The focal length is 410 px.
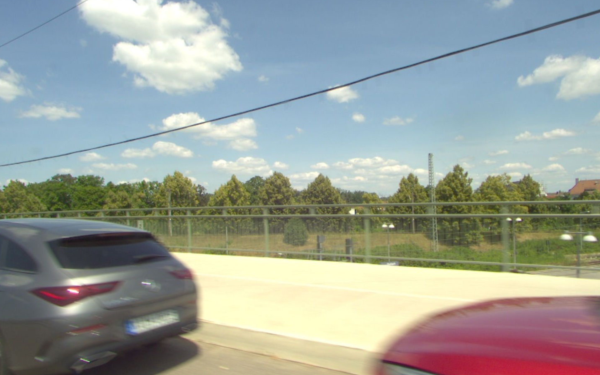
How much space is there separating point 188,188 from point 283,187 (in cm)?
1742

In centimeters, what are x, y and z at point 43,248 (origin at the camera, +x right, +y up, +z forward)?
(-216, -49, 336)

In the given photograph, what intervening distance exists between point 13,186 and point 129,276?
266 ft

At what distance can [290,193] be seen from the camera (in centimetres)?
7883

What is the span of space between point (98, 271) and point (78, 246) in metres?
0.38

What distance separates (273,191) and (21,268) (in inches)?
2959

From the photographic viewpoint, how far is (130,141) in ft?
43.8

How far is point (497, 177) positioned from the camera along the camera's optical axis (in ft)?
241

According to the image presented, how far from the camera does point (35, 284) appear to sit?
317 cm

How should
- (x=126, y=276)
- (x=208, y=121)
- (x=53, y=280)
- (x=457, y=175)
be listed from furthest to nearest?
(x=457, y=175) > (x=208, y=121) > (x=126, y=276) > (x=53, y=280)

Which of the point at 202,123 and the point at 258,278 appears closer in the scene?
the point at 258,278

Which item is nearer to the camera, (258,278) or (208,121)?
(258,278)

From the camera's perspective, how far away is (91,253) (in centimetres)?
356

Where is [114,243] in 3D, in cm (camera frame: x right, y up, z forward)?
(-170, -49, 367)

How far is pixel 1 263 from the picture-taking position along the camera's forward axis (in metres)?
3.49

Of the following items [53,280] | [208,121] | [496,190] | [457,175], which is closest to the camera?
[53,280]

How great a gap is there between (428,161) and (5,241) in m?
63.7

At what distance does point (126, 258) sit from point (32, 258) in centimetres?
72

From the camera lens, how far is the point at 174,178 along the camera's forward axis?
74836 millimetres

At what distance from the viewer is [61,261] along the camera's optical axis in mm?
3212

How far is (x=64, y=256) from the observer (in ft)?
11.0

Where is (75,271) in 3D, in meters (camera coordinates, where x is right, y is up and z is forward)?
(-1.82, -0.65, 3.22)

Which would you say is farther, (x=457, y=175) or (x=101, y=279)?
(x=457, y=175)
